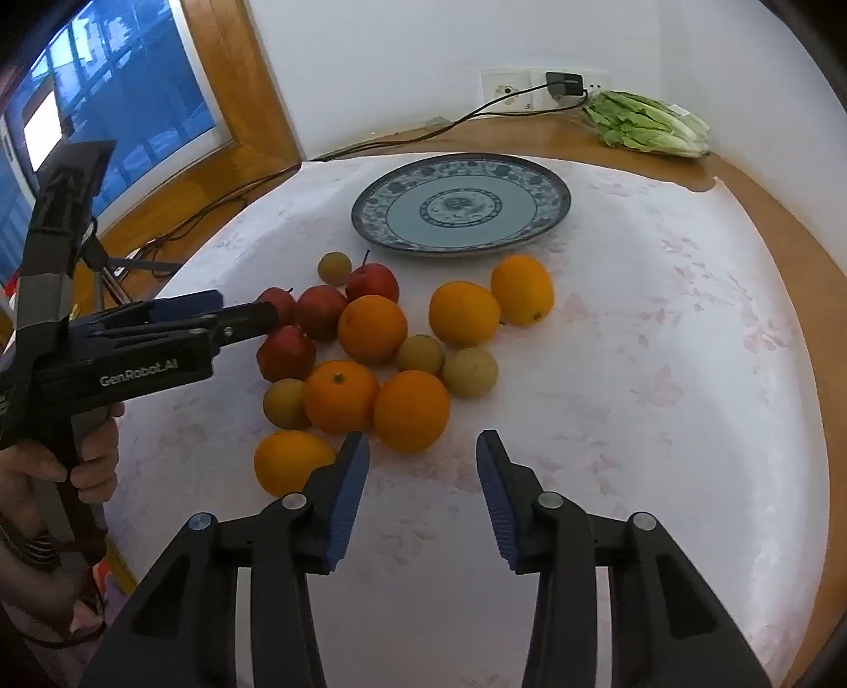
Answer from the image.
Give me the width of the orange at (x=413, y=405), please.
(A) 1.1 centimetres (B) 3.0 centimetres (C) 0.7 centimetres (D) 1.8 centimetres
(B) 3.0 centimetres
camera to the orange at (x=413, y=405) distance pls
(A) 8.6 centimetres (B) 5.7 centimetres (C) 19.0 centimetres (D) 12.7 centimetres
(D) 12.7 centimetres
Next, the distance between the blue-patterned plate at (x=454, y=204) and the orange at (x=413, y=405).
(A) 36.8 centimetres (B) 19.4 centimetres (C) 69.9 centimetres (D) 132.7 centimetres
(B) 19.4 centimetres
